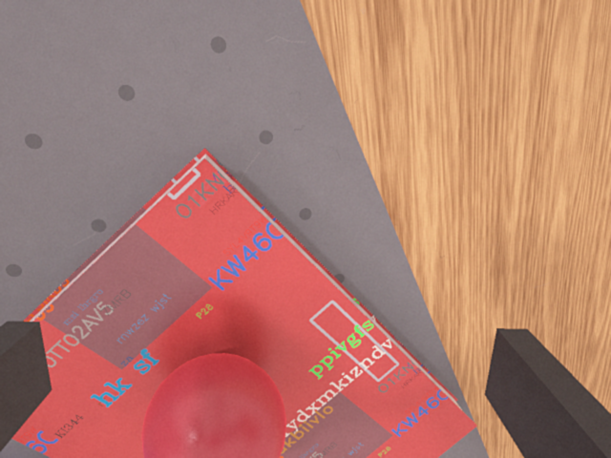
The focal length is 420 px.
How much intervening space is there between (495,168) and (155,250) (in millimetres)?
169

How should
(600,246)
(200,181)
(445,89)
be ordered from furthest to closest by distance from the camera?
(600,246) → (445,89) → (200,181)

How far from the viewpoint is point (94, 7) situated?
15.5 cm

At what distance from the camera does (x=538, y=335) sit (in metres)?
0.268

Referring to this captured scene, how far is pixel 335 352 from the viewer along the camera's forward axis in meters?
0.208

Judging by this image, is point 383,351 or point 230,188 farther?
point 383,351

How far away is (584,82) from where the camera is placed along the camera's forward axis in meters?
0.210

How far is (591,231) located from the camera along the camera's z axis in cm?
24.6

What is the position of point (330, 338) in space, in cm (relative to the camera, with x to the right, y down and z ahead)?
(1.2, 5.3, 20.4)

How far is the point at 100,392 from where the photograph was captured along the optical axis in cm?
18.8

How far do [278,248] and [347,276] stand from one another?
0.177ft

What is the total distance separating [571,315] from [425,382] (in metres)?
0.114

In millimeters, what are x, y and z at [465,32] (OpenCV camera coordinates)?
(71, -87, 189)

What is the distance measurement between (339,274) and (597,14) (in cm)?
17.3

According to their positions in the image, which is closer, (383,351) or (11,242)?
(11,242)

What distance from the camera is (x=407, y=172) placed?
20.7 cm

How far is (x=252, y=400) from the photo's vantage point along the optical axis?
0.515 feet
